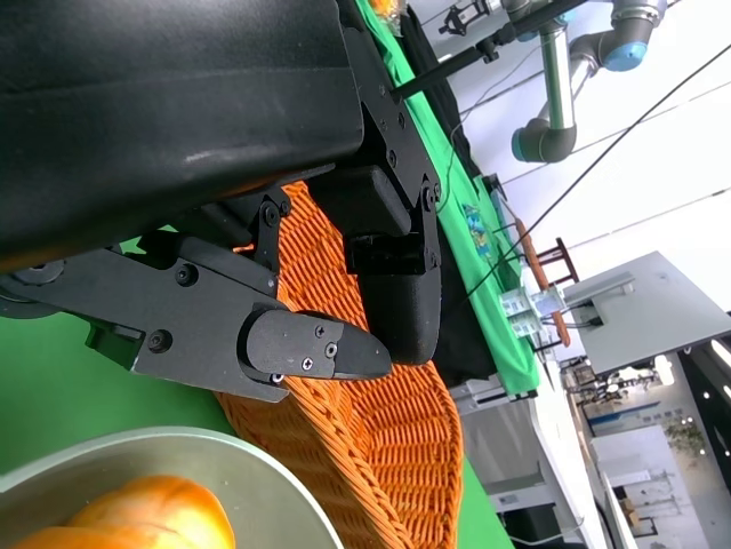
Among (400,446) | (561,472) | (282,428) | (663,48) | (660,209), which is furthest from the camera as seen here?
(660,209)

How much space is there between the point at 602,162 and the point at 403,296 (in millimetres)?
1960

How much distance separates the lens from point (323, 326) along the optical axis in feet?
0.385

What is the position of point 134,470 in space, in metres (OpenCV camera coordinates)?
(-0.081, 0.066, 0.151)

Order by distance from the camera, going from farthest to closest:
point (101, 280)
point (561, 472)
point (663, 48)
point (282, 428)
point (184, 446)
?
point (663, 48)
point (561, 472)
point (282, 428)
point (184, 446)
point (101, 280)

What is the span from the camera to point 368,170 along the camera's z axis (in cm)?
11.1

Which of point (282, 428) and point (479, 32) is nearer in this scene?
point (282, 428)

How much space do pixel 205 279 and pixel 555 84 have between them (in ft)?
4.607

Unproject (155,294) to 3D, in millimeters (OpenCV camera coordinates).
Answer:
(-41, 4, 84)

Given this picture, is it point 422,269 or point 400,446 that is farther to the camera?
point 400,446

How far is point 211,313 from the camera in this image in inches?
3.69

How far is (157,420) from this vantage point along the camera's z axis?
0.810 feet

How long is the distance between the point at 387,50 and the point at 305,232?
557mm

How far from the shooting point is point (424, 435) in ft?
1.341

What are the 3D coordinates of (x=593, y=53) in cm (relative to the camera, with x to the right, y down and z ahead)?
(72.2, -72.6, 144.9)

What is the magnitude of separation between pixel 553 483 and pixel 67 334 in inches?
45.49

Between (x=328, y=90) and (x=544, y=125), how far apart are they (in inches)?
58.33

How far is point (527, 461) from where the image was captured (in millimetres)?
1348

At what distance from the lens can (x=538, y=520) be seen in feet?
4.218

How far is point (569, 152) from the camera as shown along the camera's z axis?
4.516 feet

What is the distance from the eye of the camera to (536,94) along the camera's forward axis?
5.741 feet

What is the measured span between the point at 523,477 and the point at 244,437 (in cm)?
108.2

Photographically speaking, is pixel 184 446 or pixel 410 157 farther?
pixel 184 446
